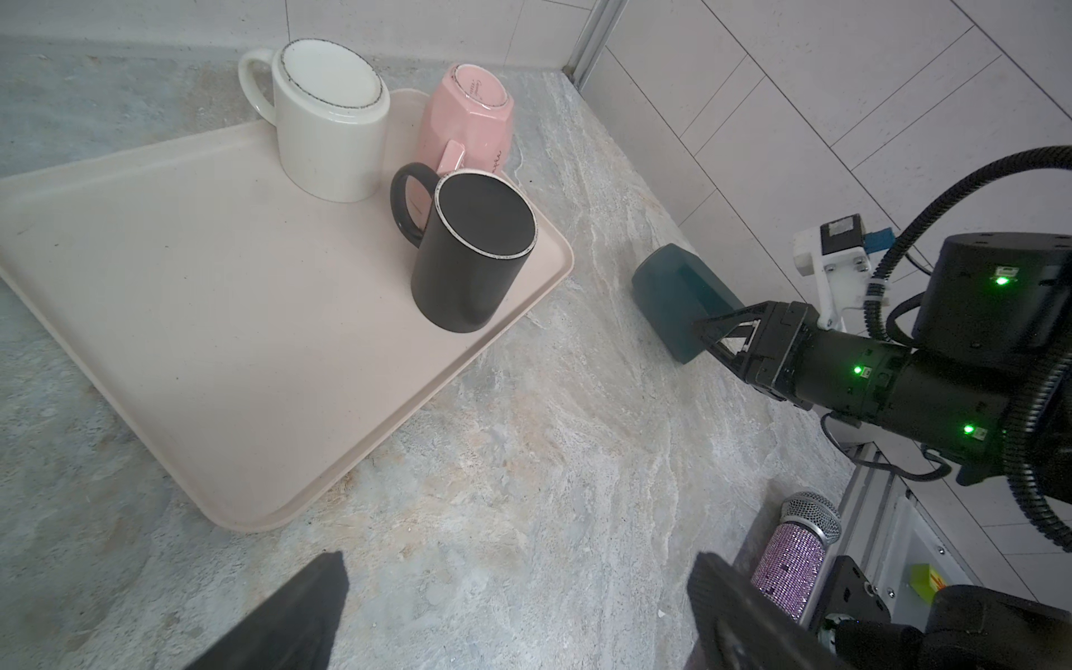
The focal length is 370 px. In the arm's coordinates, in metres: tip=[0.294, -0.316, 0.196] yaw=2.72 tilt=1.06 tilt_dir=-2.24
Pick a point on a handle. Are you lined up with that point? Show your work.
Handle: pixel (419, 171)
Where the gripper would land if lowered straight down: (403, 579)
Error right in the picture ≈ -0.042 m (measured in the arm's xy plane; from this camera angle, the point appears right of the landing spot)
Error up in the picture ≈ 0.248 m
Picture right, in the arm's axes = (cos(yaw), sin(yaw)) = (cos(2.72), sin(2.72)) = (-0.912, 0.409)
Picture up, in the arm's axes = (-sin(yaw), cos(yaw)) = (-0.409, -0.912)
Move = error right × picture right + error up × picture up = -0.042 × (-0.912, 0.409) + 0.248 × (-0.409, -0.912) = (-0.063, -0.243) m
Target = tip + move = (0.294, -0.316) + (-0.063, -0.243) = (0.231, -0.559) m
Length of the move = √((-0.063)² + (-0.243)²) = 0.251 m
Lined up (within 0.02 m)? 0.251 ≥ 0.02, so no
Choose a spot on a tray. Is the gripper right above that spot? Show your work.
Tray: pixel (218, 291)
Where the gripper would land if lowered straight down: (403, 579)
Error right in the picture ≈ -0.155 m
Error up in the picture ≈ 0.164 m
Picture right, in the arm's axes = (cos(yaw), sin(yaw)) = (cos(2.72), sin(2.72)) = (-0.912, 0.409)
Picture up, in the arm's axes = (-sin(yaw), cos(yaw)) = (-0.409, -0.912)
Move = error right × picture right + error up × picture up = -0.155 × (-0.912, 0.409) + 0.164 × (-0.409, -0.912) = (0.074, -0.213) m
Target = tip + move = (0.294, -0.316) + (0.074, -0.213) = (0.368, -0.529) m
Length of the move = √(0.074² + (-0.213)²) = 0.225 m
Lined up (within 0.02 m)? 0.225 ≥ 0.02, so no
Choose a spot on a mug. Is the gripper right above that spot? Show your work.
Mug: pixel (325, 115)
Where the gripper would land if lowered straight down: (403, 579)
Error right in the picture ≈ -0.112 m
Error up in the picture ≈ 0.271 m
Picture right, in the arm's axes = (cos(yaw), sin(yaw)) = (cos(2.72), sin(2.72)) = (-0.912, 0.409)
Picture up, in the arm's axes = (-sin(yaw), cos(yaw)) = (-0.409, -0.912)
Move = error right × picture right + error up × picture up = -0.112 × (-0.912, 0.409) + 0.271 × (-0.409, -0.912) = (-0.009, -0.293) m
Target = tip + move = (0.294, -0.316) + (-0.009, -0.293) = (0.285, -0.609) m
Length of the move = √((-0.009)² + (-0.293)²) = 0.293 m
Lined up (within 0.02 m)? 0.293 ≥ 0.02, so no
